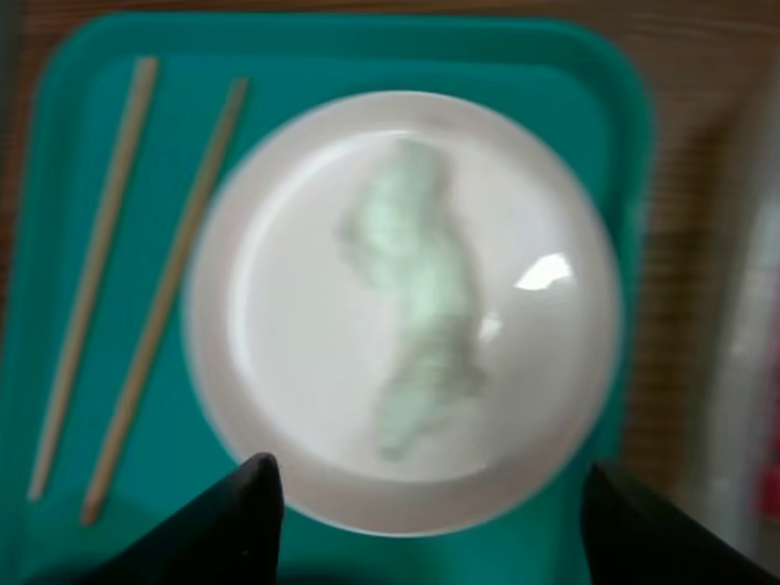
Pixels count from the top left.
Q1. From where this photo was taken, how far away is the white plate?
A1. From the lens, the white plate is about 24.5 cm away.

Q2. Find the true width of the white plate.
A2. To fit around the white plate, the fingers should spread 18.8 cm.

